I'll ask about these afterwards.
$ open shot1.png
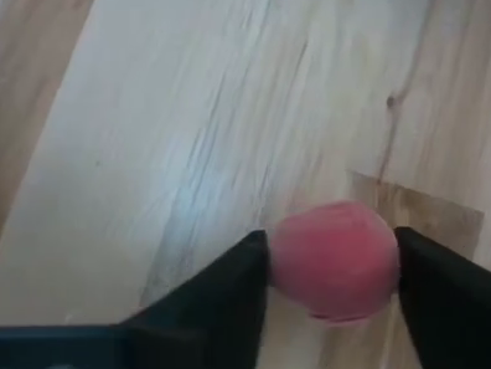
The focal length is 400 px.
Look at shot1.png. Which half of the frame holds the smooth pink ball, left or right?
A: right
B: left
A: right
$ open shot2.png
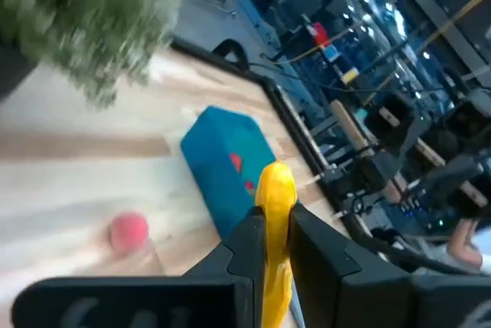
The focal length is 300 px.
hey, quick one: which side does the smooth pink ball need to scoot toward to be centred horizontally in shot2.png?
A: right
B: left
A: right
